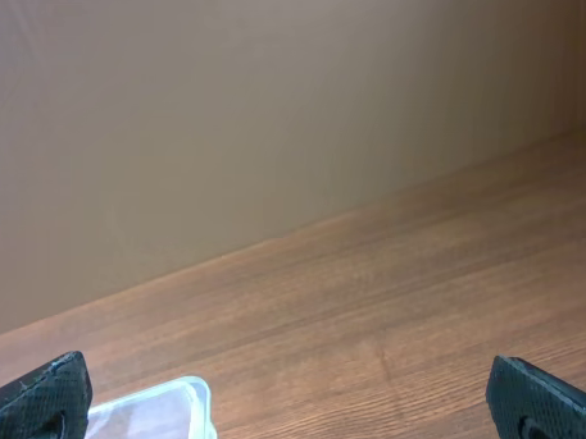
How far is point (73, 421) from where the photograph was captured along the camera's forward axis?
88 millimetres

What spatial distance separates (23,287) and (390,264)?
0.535m

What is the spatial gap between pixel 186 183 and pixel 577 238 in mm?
482

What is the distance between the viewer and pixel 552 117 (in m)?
0.635

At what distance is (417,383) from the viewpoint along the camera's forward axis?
31.9cm

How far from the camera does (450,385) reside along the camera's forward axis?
0.307 meters

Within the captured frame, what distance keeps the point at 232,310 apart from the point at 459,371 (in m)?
0.270

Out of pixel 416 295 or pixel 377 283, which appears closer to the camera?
pixel 416 295

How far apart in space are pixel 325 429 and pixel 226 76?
1.422ft

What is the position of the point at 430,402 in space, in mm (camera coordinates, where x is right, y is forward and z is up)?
(100, 300, -134)

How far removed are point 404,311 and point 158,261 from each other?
1.294ft

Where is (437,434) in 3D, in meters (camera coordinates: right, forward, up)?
(0.098, 0.276, -0.145)

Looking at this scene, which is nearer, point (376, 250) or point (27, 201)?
point (376, 250)

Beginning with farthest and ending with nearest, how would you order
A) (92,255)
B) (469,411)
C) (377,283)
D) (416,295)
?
(92,255) → (377,283) → (416,295) → (469,411)

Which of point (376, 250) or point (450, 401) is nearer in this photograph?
point (450, 401)

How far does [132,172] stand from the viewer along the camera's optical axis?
22.82 inches

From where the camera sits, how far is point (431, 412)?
0.960 feet

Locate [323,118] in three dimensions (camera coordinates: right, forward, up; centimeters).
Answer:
(4.4, 58.6, 14.3)

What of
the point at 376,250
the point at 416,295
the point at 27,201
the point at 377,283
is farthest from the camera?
the point at 27,201

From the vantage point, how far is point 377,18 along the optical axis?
541 mm

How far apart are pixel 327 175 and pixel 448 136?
0.192m

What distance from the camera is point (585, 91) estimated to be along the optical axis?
625mm

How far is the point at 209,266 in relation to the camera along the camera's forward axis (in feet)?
2.059
